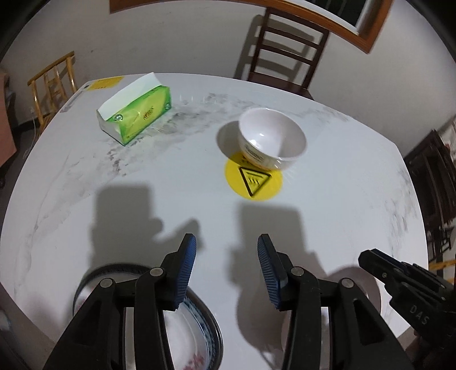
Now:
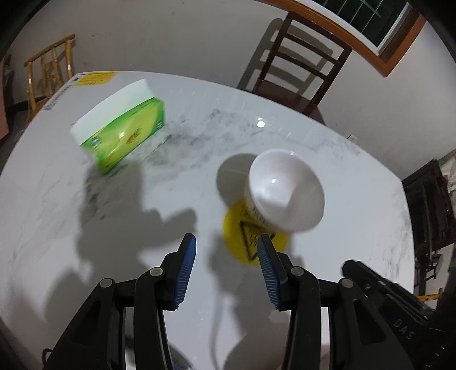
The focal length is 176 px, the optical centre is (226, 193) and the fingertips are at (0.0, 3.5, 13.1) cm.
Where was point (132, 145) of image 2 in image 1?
[147, 121]
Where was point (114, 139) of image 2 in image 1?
[133, 115]
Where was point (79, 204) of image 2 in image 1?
[103, 169]
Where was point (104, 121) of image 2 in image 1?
[124, 103]
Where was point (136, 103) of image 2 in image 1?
[148, 89]
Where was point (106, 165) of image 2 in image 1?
[127, 136]
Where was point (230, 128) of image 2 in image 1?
[225, 105]
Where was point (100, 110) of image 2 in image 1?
[120, 95]
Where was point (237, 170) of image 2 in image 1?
[233, 132]
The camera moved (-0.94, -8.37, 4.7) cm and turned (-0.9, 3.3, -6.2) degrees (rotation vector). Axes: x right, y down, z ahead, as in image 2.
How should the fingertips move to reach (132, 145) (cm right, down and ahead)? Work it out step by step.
Match in image 1: (147, 121)
Lens distortion: too large to triangulate
Depth by eye ~ 22.3 cm
Right of the camera ~ -13.8 cm
Down from the camera ~ -7.0 cm
Offset = (right, down, depth) - fingertips = (-13.8, -7.0, 22.3) - (0.0, 3.5, 13.1) = (-13.8, -10.5, 9.2) cm
Between the fingers? no
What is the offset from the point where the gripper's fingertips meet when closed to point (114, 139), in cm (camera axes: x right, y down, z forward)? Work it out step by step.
Match in image 1: (133, 115)
Lens distortion: too large to triangulate
Depth by eye ~ 18.9 cm
Right of the camera ~ -14.8 cm
Down from the camera ~ -7.1 cm
Offset = (right, down, depth) - fingertips = (-14.8, -7.1, 18.9) - (0.0, 3.5, 13.1) = (-14.8, -10.6, 5.8) cm
Between the fingers? no
